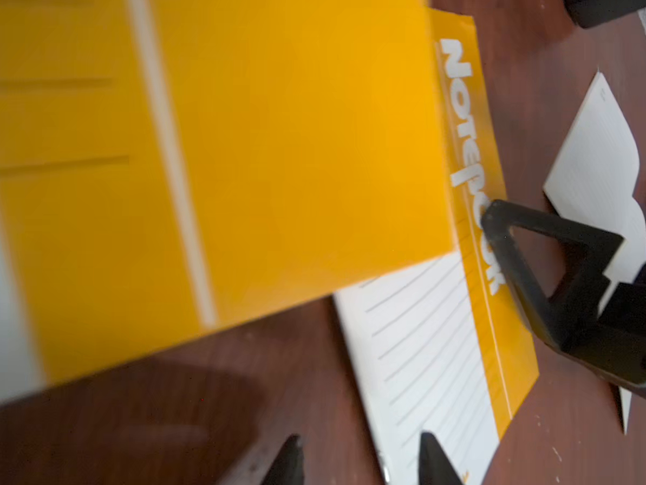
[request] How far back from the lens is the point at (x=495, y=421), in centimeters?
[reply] 18.1 centimeters
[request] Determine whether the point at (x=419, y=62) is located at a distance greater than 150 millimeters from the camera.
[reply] no
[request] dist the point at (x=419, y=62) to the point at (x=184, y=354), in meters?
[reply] 0.083 meters
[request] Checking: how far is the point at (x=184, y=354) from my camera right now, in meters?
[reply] 0.096 meters
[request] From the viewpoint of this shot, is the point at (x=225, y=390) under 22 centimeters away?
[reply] yes
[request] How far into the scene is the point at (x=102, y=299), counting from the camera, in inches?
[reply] 1.8 inches
